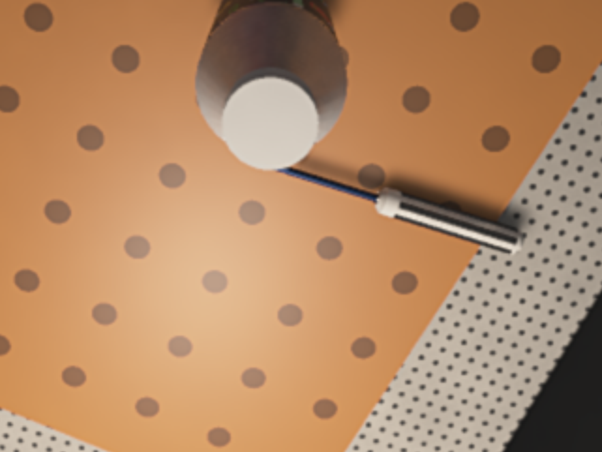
Work out how far the screwdriver seen at column 428, row 214 is from the camera's viewpoint. -> 42.5 cm.
Roughly how far is the bottle seen at column 272, row 66 from the screwdriver seen at column 428, row 214 in the actual scene? -> 17.8 cm.
What's the distance from my viewpoint to the bottle seen at column 272, row 66? -> 27.0 cm.
camera to the spot at pixel column 490, row 419 distance pls -> 49.9 cm.
Which is closest to the camera between the spot at pixel column 124, row 419 and the spot at pixel column 441, row 23? -> The spot at pixel column 441, row 23.
Checking: how far is the spot at pixel column 572, row 302 from my camera right now? -> 46.8 cm.
